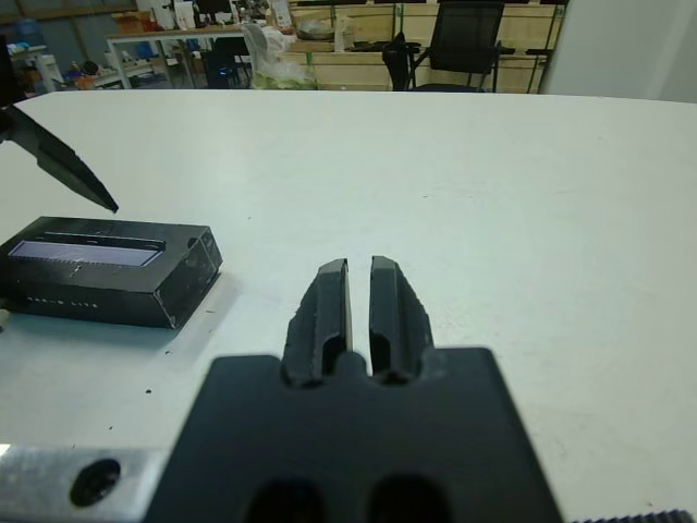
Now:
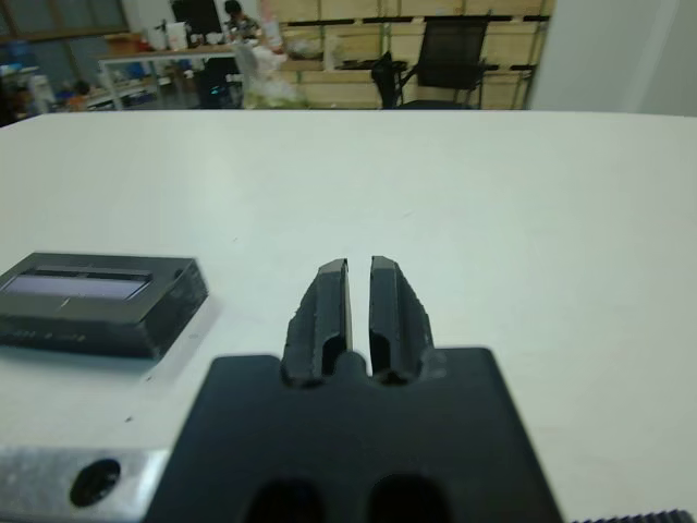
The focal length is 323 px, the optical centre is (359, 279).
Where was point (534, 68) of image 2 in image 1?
[550, 52]
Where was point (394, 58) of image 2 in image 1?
[407, 40]
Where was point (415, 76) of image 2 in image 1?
[428, 59]
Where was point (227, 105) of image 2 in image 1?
[235, 86]
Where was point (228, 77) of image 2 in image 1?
[236, 58]
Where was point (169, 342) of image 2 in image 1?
[184, 314]
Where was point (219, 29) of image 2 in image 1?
[228, 9]
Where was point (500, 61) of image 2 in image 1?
[516, 45]
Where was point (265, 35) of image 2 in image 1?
[274, 15]
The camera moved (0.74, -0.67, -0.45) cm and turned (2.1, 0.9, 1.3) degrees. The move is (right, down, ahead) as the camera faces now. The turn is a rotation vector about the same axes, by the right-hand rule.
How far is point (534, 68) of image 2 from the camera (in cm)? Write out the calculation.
In image 1: (550, 52)
Lens distortion: small
Corrected for the turn = (550, 52) rotated by (-2.1, -0.9, -1.3) degrees = (534, 67)
Disparity in y = 67 - 68 = -1 px, too small to triangulate
Depth by eye ≈ 221.6 cm
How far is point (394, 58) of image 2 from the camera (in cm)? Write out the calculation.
In image 1: (407, 40)
Lens distortion: small
Corrected for the turn = (407, 40) rotated by (-2.1, -0.9, -1.3) degrees = (396, 57)
Disparity in x = 396 - 394 = 2 px, too small to triangulate
Depth by eye ≈ 236.9 cm
